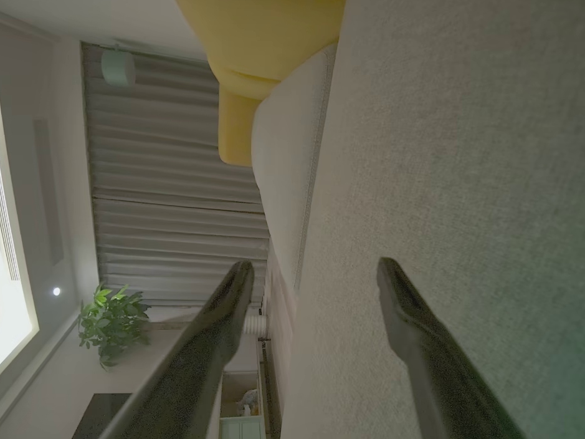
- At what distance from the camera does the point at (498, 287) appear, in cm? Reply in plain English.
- The z-distance from the camera to the point at (498, 287) is 11.4 cm.
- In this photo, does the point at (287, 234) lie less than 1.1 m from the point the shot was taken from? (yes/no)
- Yes
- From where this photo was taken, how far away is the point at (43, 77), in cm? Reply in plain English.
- The point at (43, 77) has a depth from the camera of 307.4 cm.
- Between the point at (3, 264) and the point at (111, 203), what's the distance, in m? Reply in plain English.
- The segment joining the point at (3, 264) and the point at (111, 203) has a length of 1.295 m.
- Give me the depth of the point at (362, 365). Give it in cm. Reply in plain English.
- The estimated depth of the point at (362, 365) from the camera is 20.1 cm.
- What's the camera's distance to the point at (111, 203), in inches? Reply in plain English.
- The point at (111, 203) sits 145.2 in from the camera.
